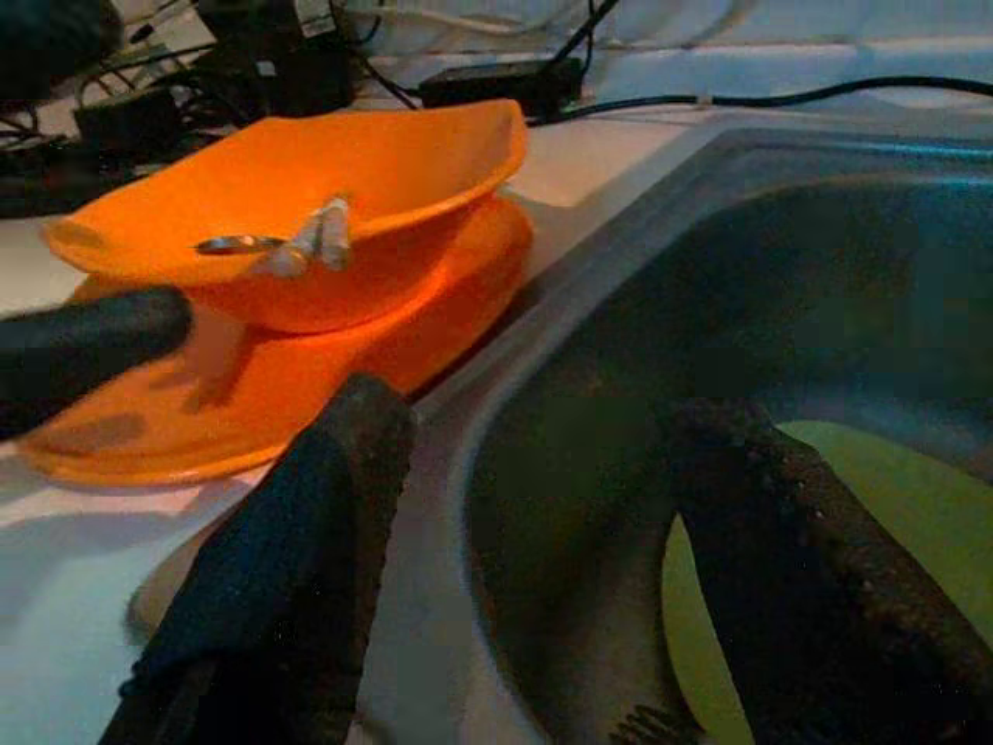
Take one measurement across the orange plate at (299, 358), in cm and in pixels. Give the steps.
Physical size ≈ 18.6 cm
Endpoints: (28, 457), (522, 277)
Size in pixels = √((522 − 28)² + (457 − 277)²) = 526 px
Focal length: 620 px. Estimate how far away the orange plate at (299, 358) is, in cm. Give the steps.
Depth = focal length × physical size / size in pixels = 620 × 18.6 / 526 = 21.9 cm
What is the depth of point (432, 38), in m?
0.576
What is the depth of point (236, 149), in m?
0.326
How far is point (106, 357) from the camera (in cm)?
13.4
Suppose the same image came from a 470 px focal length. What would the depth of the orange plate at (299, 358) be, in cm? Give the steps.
Depth = focal length × physical size / size in pixels = 470 × 18.6 / 526 = 16.6 cm
